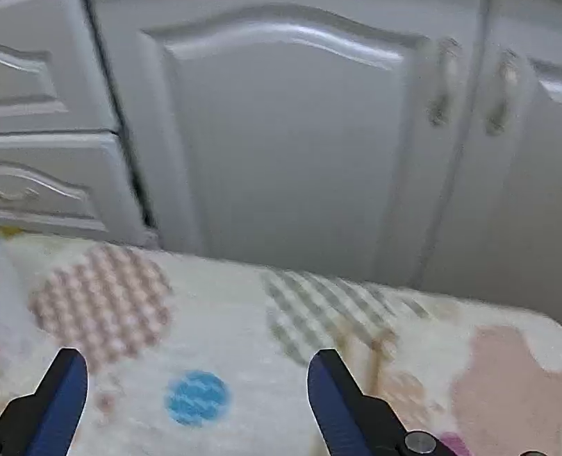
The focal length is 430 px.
How far does the camera sit from the desk seen at [528, 382] in centimeters? Just the number.
Answer: 27.4
Depth estimate for the surface at [171, 150], please. (Unit: centimeters) Just the number.
Answer: 57.3
How much distance separates the camera from the surface at [233, 237] in centimeters? Just the number.
Answer: 68.0
Depth reading at the surface at [425, 409] in centimeters? Just the number.
Answer: 26.7
